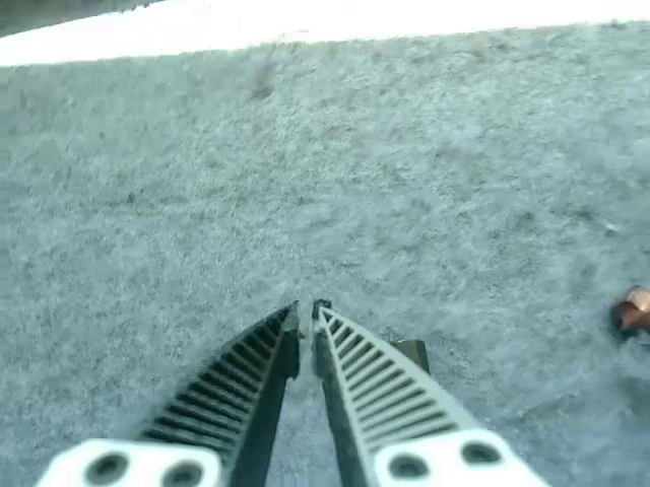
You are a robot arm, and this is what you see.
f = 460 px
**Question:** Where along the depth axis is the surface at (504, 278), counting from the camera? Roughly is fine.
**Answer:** Its depth is about 19 cm.

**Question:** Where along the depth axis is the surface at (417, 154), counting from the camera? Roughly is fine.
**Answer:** Its depth is about 23 cm.

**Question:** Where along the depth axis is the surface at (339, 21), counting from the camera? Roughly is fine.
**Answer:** Its depth is about 27 cm.

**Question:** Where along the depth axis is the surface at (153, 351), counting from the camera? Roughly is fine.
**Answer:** Its depth is about 20 cm.

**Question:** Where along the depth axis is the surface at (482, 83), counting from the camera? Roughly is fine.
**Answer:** Its depth is about 24 cm.

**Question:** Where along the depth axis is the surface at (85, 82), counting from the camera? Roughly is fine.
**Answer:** Its depth is about 29 cm.

